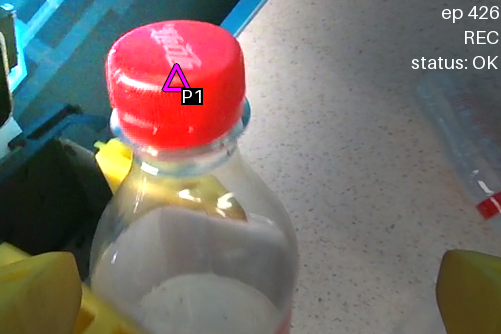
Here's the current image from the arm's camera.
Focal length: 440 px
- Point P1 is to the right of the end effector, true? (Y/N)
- N
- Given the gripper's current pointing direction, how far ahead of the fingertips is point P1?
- 1.0 centimetres more.
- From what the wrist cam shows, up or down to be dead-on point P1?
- Up from the camera's view.
